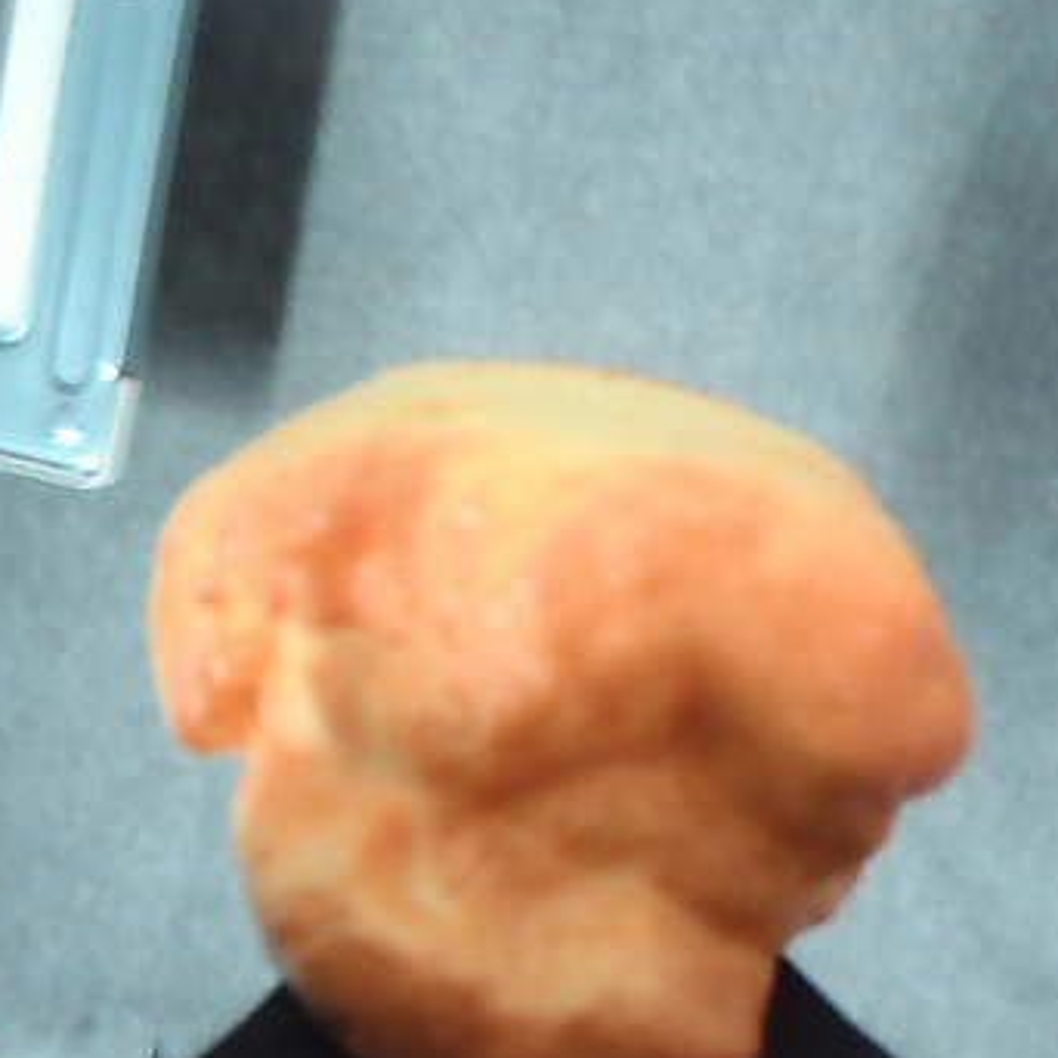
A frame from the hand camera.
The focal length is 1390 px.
- Can the hand, opened 8cm, get around the golden-orange bread at (555, 750)?
- yes
- How far away does the golden-orange bread at (555, 750) sit from the point where this was shot?
- 7.3cm
